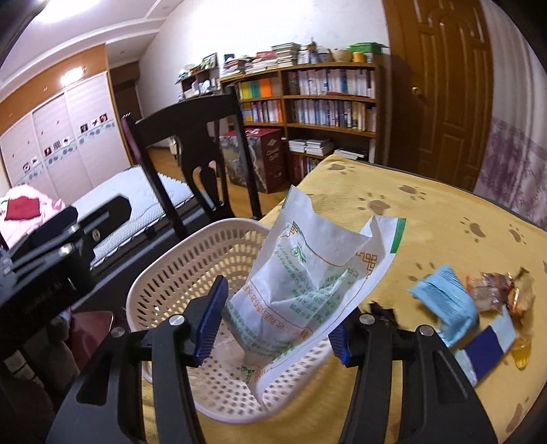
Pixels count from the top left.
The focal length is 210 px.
Input: Give the 3D distance separating pixel (276,325) and pixel (399,204).
A: 24.7 inches
B: 13.9 inches
Output: B
Input: What is the direct line distance between pixel (301,217) and pixel (307,55)?
A: 30.2 inches
B: 68.6 inches
C: 45.5 inches
Output: B
Input: From the camera's point of view, is pixel (148,218) more than 90 inches away?
A: Yes
B: No
Output: B
Input: Estimate the camera's range to pixel (276,325).
A: 3.6 inches
B: 6.9 inches
Output: A
